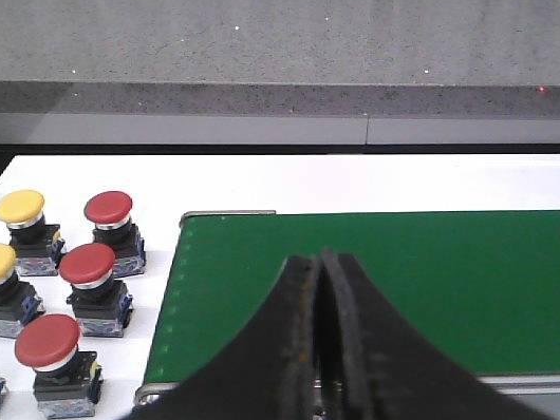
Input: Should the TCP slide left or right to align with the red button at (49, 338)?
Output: Left
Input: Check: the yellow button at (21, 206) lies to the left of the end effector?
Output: Yes
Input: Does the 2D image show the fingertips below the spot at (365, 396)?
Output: No
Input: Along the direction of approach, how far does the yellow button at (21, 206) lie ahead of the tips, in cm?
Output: 30.0cm
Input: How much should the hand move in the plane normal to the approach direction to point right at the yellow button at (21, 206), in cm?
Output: Left: 23.8cm, down: 10.6cm
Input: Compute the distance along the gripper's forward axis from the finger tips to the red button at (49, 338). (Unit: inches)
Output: 7.1in
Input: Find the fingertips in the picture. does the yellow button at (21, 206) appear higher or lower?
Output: Higher
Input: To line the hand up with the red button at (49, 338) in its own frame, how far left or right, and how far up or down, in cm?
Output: Left: 16.6cm, down: 14.3cm
